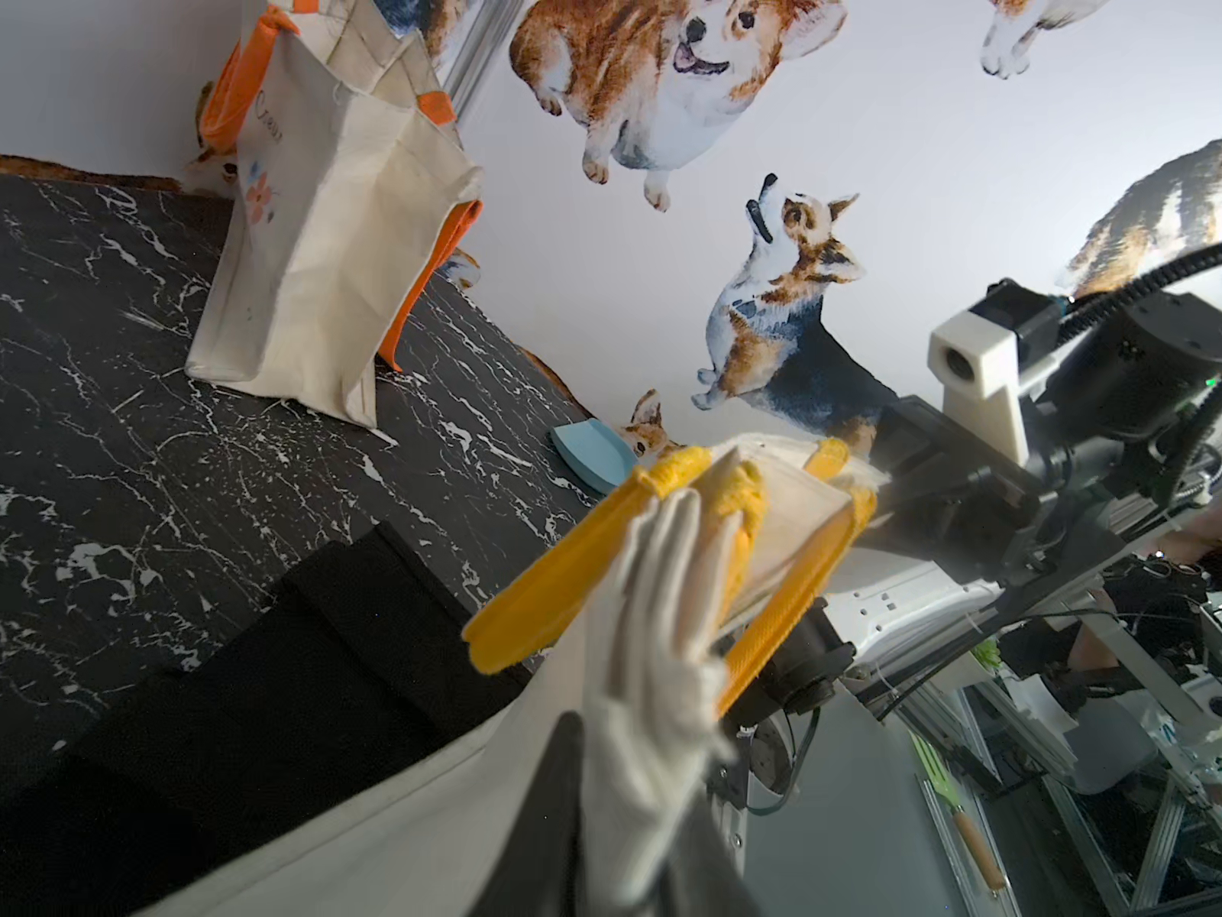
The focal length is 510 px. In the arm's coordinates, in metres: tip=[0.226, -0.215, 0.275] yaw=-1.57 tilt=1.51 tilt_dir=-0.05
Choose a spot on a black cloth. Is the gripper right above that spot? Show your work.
Black cloth: at (344, 689)
Spot straight below the gripper: below the image
Gap right in the image ≈ -0.012 m
Gap up in the image ≈ 0.137 m
Image right, in the arm's axes = (cos(yaw), sin(yaw)) = (cos(-1.57), sin(-1.57)) = (0.001, -1.000)
Image up, in the arm's axes = (-sin(yaw), cos(yaw)) = (1.000, 0.001)
Move = gap right × image right + gap up × image up = -0.012 × (0.001, -1.000) + 0.137 × (1.000, 0.001) = (0.137, 0.012) m
New position = tip + move = (0.226, -0.215) + (0.137, 0.012) = (0.363, -0.203) m
Distance to move = √(0.137² + 0.012²) = 0.138 m
Lined up (within 0.02 m)? 0.138 ≥ 0.02, so no
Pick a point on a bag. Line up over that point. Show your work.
Bag: at (329, 109)
Spot straight below the gripper: below the image
Gap right in the image ≈ -0.201 m
Gap up in the image ≈ 0.329 m
Image right, in the arm's axes = (cos(yaw), sin(yaw)) = (cos(-1.57), sin(-1.57)) = (0.001, -1.000)
Image up, in the arm's axes = (-sin(yaw), cos(yaw)) = (1.000, 0.001)
Move = gap right × image right + gap up × image up = -0.201 × (0.001, -1.000) + 0.329 × (1.000, 0.001) = (0.329, 0.201) m
New position = tip + move = (0.226, -0.215) + (0.329, 0.201) = (0.555, -0.014) m
Distance to move = √(0.329² + 0.201²) = 0.386 m
Already lined up (within 0.02 m)? 0.386 ≥ 0.02, so no
